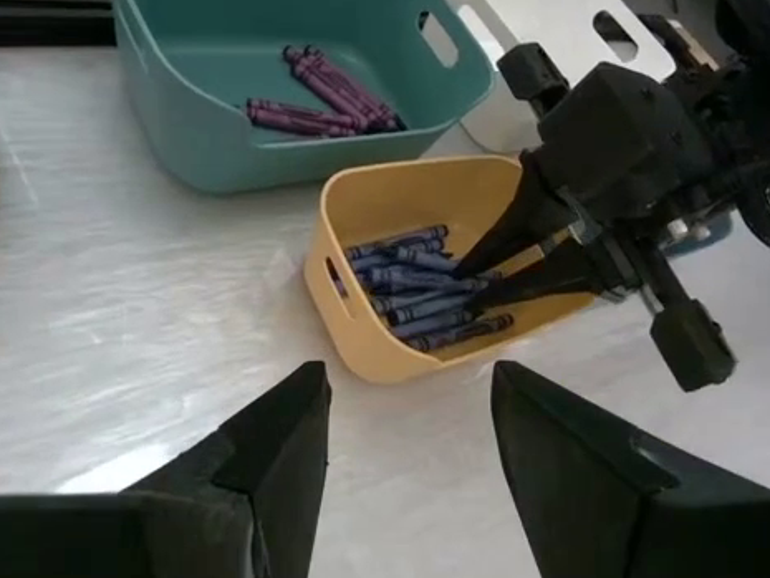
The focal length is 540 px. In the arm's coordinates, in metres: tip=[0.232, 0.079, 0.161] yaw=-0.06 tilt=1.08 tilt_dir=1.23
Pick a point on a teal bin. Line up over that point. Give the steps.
Teal bin: at (182, 131)
Where the gripper would land: (218, 544)
Gap right in the image ≈ -0.059 m
Gap up in the image ≈ 0.164 m
Image right, in the arm's axes = (cos(yaw), sin(yaw)) = (cos(-0.06), sin(-0.06)) = (0.998, -0.060)
Image up, in the arm's axes = (-sin(yaw), cos(yaw)) = (0.060, 0.998)
Move = gap right × image right + gap up × image up = -0.059 × (0.998, -0.060) + 0.164 × (0.060, 0.998) = (-0.049, 0.167) m
Target = tip + move = (0.232, 0.079) + (-0.049, 0.167) = (0.183, 0.246) m
Distance to move = √((-0.049)² + 0.167²) = 0.174 m
Lined up before the move (within 0.02 m)? 0.174 ≥ 0.02, so no
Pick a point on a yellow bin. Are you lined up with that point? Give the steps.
Yellow bin: at (398, 346)
Where the gripper would land: (218, 544)
Gap right in the image ≈ 0.054 m
Gap up in the image ≈ 0.077 m
Image right, in the arm's axes = (cos(yaw), sin(yaw)) = (cos(-0.06), sin(-0.06)) = (0.998, -0.060)
Image up, in the arm's axes = (-sin(yaw), cos(yaw)) = (0.060, 0.998)
Move = gap right × image right + gap up × image up = 0.054 × (0.998, -0.060) + 0.077 × (0.060, 0.998) = (0.059, 0.074) m
Target = tip + move = (0.232, 0.079) + (0.059, 0.074) = (0.291, 0.153) m
Distance to move = √(0.059² + 0.074²) = 0.095 m
Lined up (within 0.02 m)? 0.095 ≥ 0.02, so no
